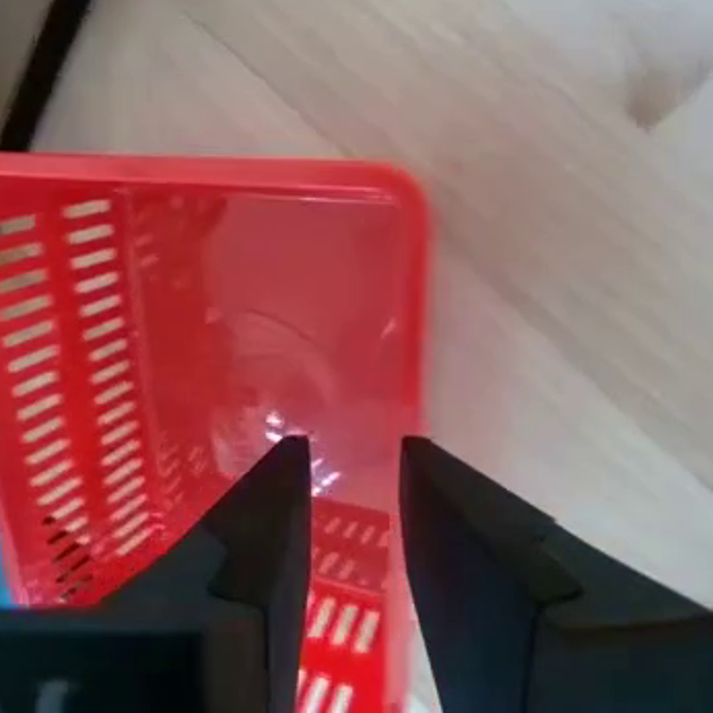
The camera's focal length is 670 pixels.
Distance between end-effector fingertips and the basket at (178, 330)?
(A) 4 in
(B) 2 in
A
